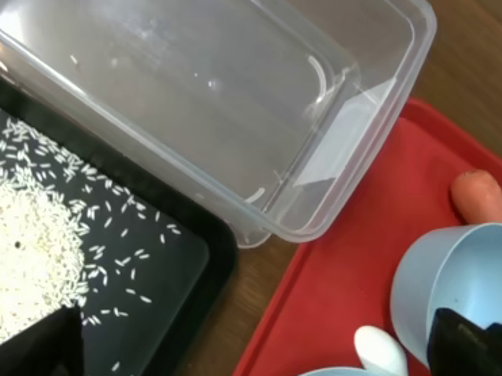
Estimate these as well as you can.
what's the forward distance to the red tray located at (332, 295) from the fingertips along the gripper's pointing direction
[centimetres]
19

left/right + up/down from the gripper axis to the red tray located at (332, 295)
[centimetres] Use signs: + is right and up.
[6, -16]

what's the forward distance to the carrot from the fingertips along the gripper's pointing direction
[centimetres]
24

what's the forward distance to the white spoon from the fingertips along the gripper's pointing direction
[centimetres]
17

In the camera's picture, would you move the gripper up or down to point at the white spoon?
down

